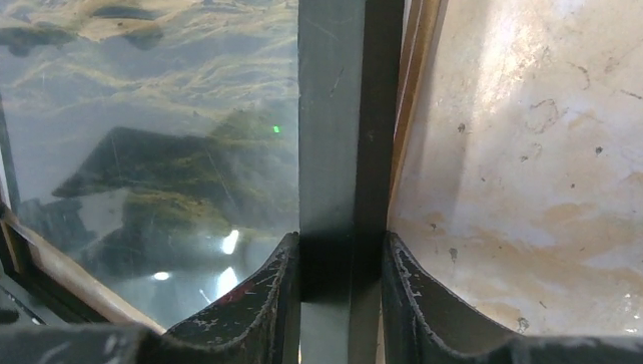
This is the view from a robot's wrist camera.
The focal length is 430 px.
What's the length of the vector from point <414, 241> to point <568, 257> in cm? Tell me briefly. A straight line from point <414, 241> to point <568, 257> would be 4.8 cm long.
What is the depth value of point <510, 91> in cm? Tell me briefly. The z-distance from the camera to point <510, 91> is 11.2 cm.
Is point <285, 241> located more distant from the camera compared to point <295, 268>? yes
